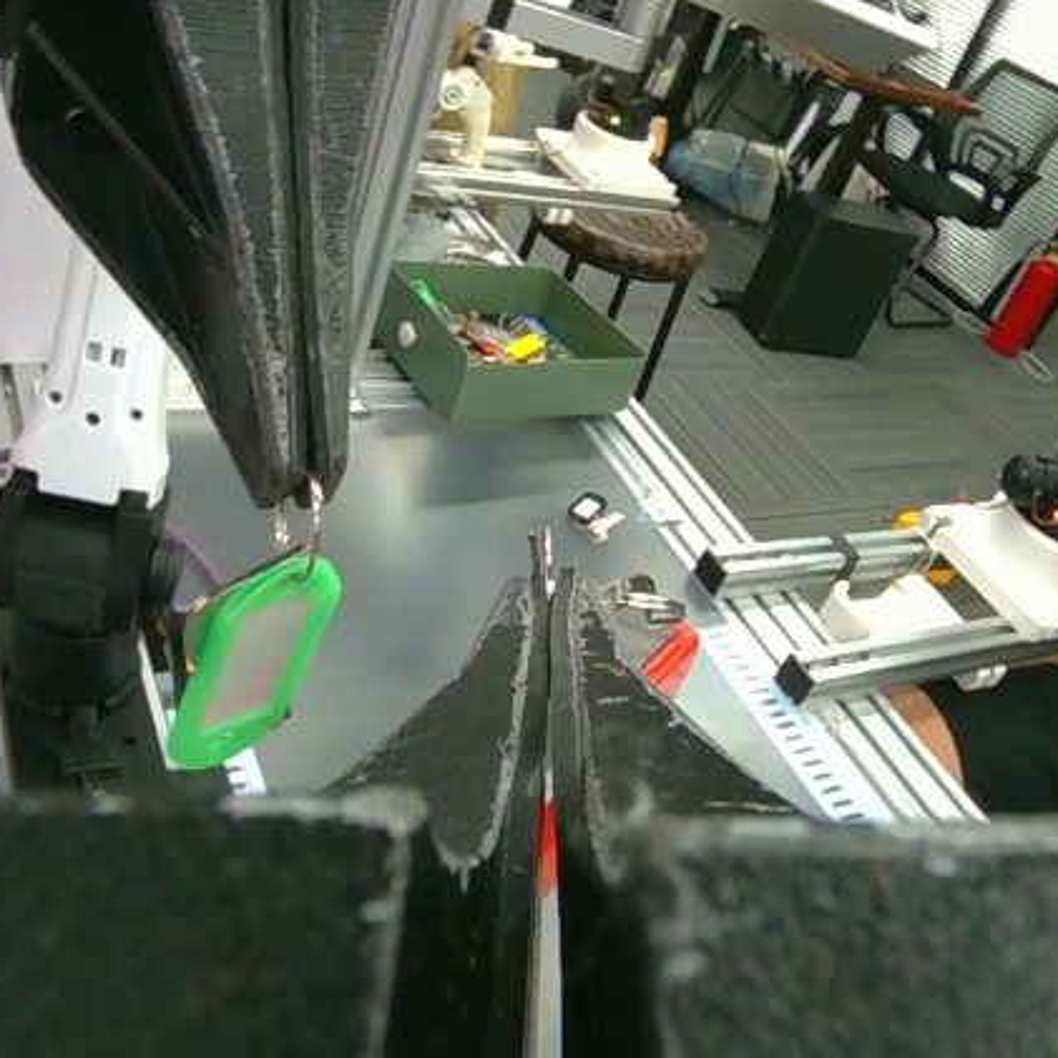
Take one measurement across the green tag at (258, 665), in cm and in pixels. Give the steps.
True span ≈ 1.9 cm
Opposite edges: (190, 631), (298, 685)
Span in pixels = √((298 − 190)² + (685 − 631)²) = 121 px
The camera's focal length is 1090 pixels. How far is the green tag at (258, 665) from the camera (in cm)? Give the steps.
Depth = focal length × true span / span in pixels = 1090 × 1.9 / 121 = 17.1 cm
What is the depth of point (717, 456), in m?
2.639
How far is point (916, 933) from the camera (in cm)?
3.1
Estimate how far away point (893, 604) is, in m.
0.902
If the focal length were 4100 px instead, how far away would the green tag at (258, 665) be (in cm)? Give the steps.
Depth = focal length × true span / span in pixels = 4100 × 1.9 / 121 = 64.4 cm
